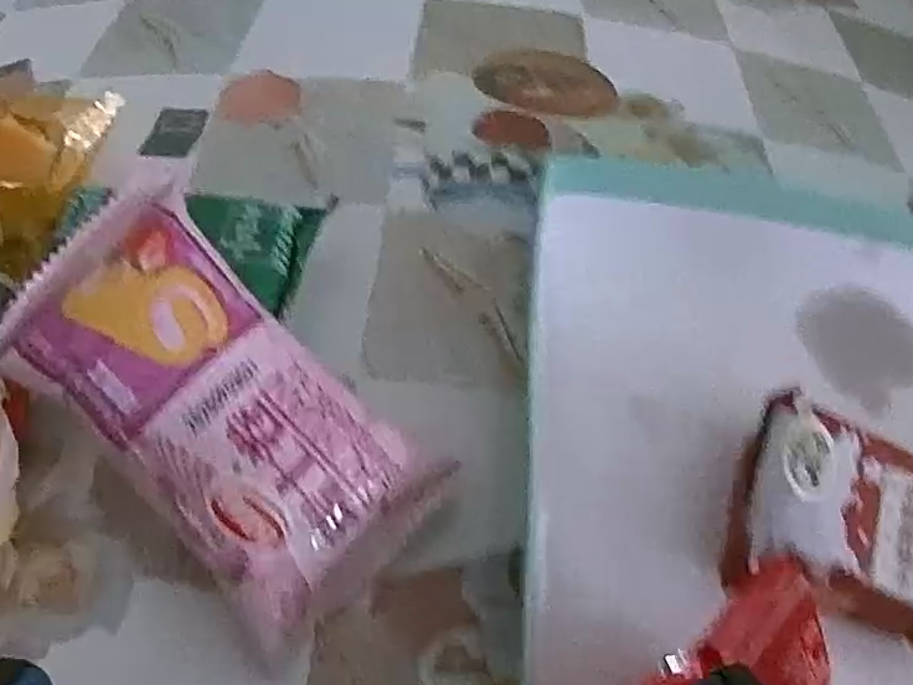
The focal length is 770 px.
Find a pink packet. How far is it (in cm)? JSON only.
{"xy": [287, 488], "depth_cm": 15.5}
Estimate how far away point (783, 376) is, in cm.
19.7
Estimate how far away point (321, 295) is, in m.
0.215
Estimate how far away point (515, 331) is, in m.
0.208
